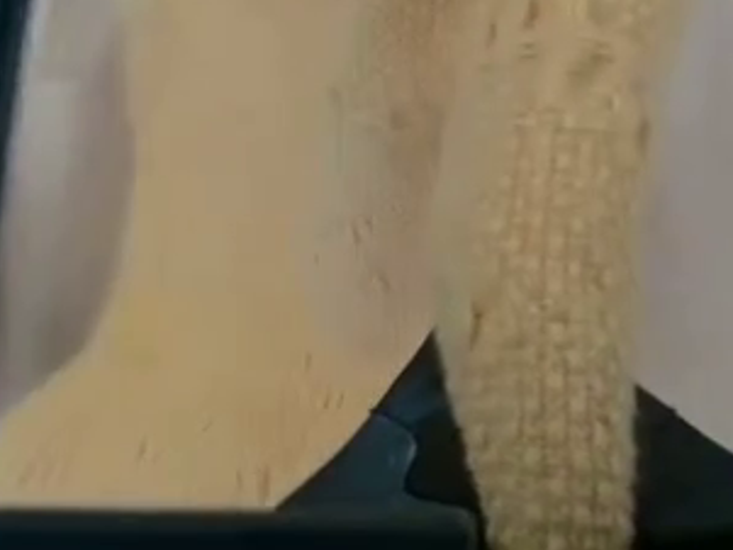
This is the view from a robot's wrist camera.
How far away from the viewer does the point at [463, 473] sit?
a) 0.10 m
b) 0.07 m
b)
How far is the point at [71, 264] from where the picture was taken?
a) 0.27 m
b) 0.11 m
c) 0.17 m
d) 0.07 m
a)
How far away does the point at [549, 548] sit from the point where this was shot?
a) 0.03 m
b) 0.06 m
b)
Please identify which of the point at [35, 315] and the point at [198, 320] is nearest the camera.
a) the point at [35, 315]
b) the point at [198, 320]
b)
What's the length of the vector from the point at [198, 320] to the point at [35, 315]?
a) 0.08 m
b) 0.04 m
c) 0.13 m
a)
